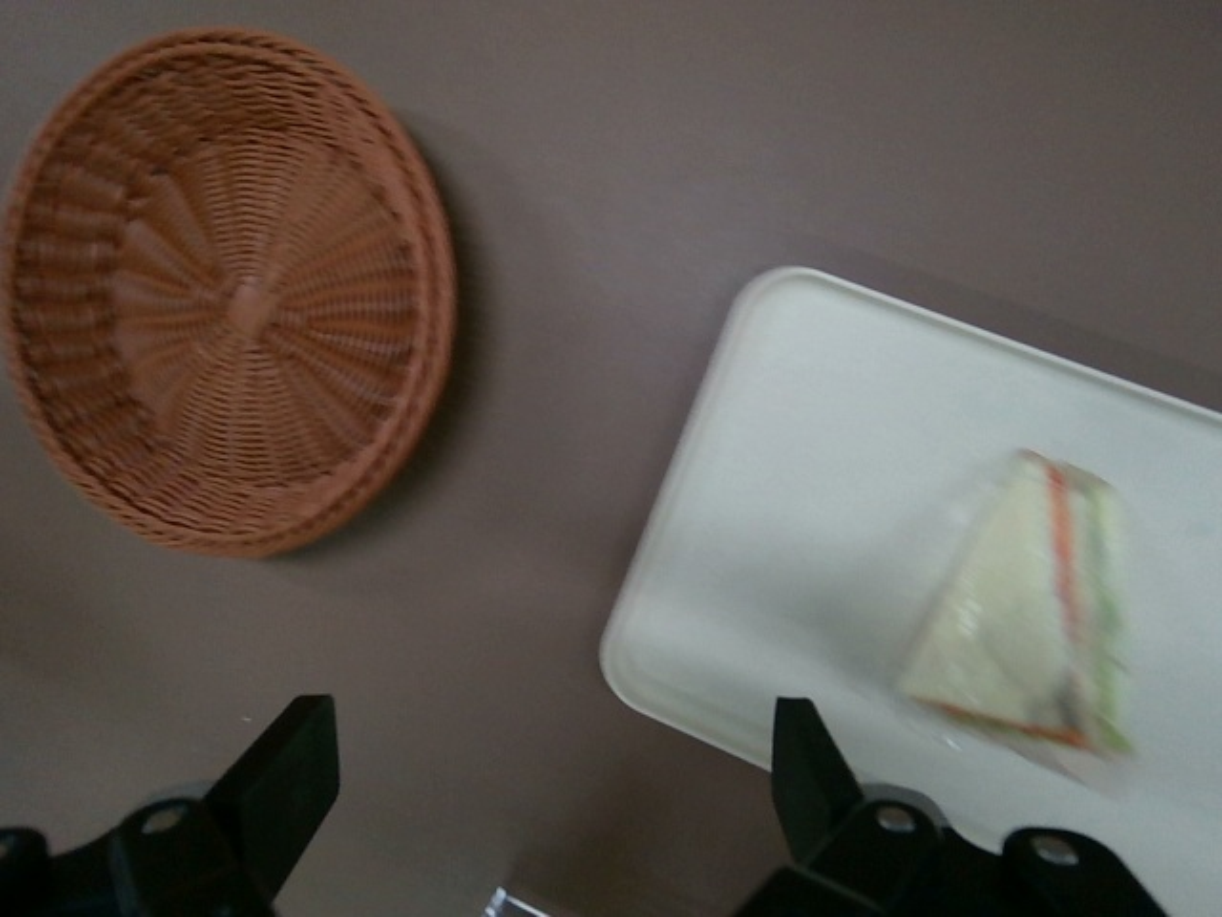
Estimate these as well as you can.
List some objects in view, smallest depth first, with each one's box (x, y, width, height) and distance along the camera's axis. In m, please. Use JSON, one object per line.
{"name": "clear plastic object", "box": [899, 451, 231, 319], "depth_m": 0.389}
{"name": "white plastic tray", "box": [601, 269, 621, 648], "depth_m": 0.397}
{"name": "brown wicker basket", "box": [4, 31, 450, 525], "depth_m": 0.456}

